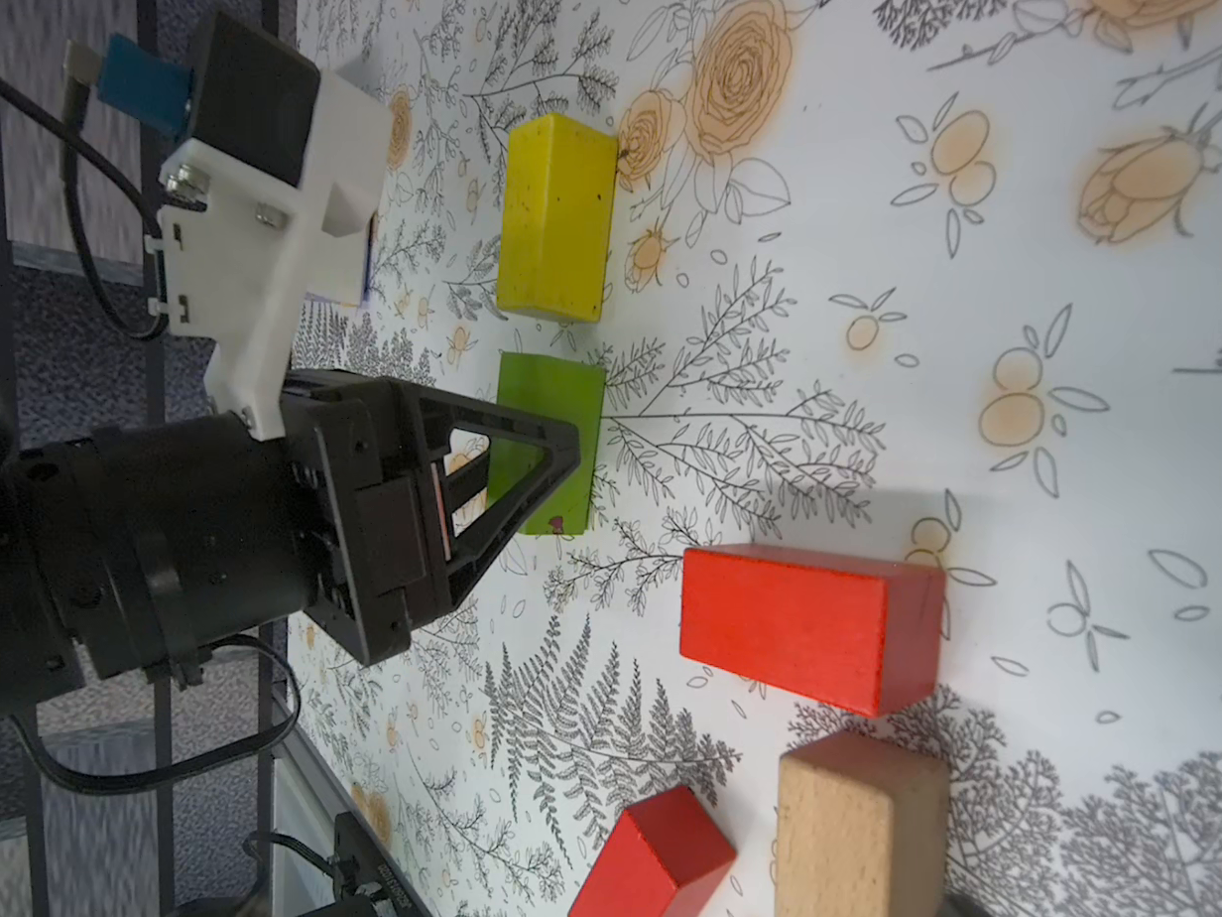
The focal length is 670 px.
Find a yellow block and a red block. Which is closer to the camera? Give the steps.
Yellow block: pixel (560, 157), depth ≈ 22.9 cm
Red block: pixel (818, 624), depth ≈ 15.4 cm
Comparison: 15.4 < 22.9
Closer to the camera: red block
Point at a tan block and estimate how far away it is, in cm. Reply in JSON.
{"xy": [865, 793], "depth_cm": 14.7}
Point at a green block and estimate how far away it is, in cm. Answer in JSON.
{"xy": [554, 388], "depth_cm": 24.1}
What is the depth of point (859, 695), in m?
0.147
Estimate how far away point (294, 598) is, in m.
0.183
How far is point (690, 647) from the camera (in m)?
0.185
